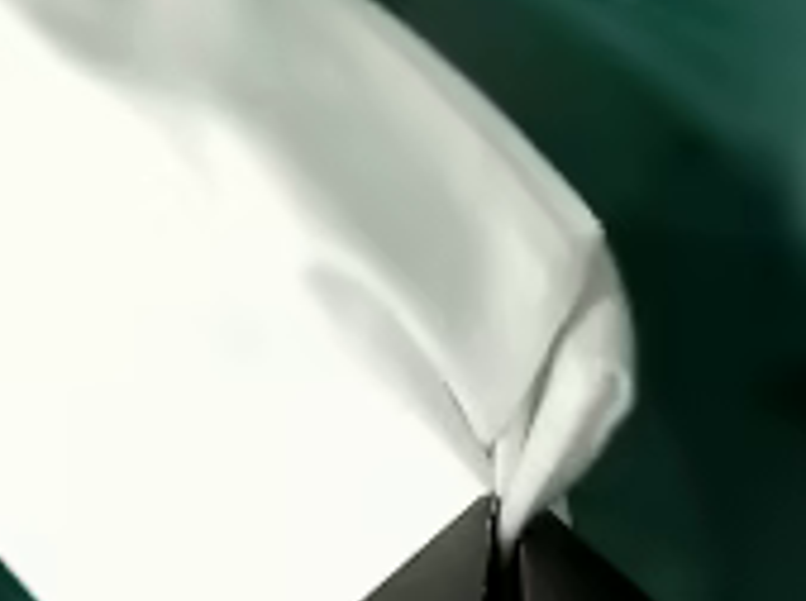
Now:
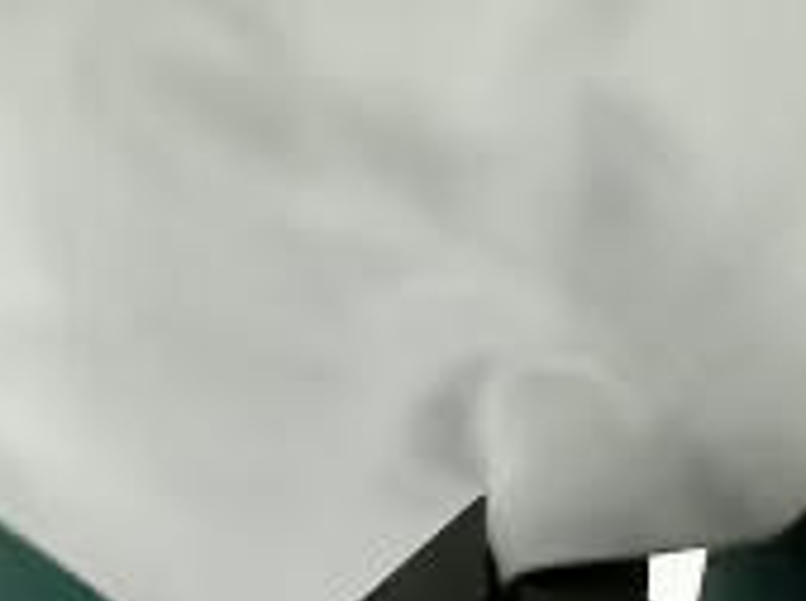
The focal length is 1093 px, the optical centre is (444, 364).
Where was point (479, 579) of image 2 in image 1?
on the gripper
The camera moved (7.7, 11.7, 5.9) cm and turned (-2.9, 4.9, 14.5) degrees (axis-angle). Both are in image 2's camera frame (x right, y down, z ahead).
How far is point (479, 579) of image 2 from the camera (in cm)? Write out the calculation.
Match in image 1: it moves with the camera, so can't triangulate
Depth by eye ≈ 13.5 cm
